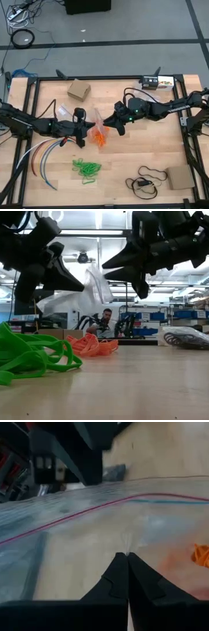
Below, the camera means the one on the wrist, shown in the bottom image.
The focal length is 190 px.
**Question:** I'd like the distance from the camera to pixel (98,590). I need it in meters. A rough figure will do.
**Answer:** About 0.06 m from the camera.

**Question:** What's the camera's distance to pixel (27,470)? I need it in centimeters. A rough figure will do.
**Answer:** Close to 405 cm.

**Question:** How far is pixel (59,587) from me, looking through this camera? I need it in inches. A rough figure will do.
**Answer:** It's 14 in away.

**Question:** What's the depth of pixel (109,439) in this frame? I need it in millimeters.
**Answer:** About 104 mm.

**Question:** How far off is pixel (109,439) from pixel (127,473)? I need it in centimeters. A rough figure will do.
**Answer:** Around 30 cm, point to point.

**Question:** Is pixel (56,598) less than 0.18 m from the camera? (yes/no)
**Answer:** No

